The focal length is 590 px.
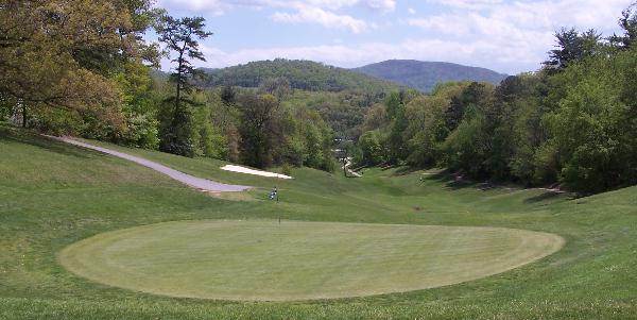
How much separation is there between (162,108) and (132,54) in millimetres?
23304

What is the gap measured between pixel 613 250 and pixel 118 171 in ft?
94.3

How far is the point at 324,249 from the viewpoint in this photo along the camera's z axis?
18.1 metres

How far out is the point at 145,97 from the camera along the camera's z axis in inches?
2559

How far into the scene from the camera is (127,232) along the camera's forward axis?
22.4 meters

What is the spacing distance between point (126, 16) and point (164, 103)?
2725 cm

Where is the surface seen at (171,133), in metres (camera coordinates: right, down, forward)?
(-16.43, -2.97, 65.75)

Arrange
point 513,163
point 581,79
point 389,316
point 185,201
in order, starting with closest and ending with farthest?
point 389,316
point 185,201
point 581,79
point 513,163

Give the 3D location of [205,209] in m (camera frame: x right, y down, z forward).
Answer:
(-6.08, 2.68, 31.62)

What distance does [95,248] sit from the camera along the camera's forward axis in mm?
18953

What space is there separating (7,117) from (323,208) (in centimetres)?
2879

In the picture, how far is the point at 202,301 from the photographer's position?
500 inches

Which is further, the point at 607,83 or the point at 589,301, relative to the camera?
the point at 607,83

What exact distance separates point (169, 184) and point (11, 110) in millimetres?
15871

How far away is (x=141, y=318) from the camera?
10.6 metres

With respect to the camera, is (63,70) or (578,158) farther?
(578,158)

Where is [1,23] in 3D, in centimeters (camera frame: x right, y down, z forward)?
(-1949, -836, 3619)

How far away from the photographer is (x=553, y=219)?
95.4 feet

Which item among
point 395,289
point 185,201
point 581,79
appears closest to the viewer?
point 395,289

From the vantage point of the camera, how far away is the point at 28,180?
30.1 metres

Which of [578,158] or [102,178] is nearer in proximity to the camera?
[102,178]

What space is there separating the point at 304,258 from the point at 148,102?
50.9 m

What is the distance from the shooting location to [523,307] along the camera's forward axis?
420 inches
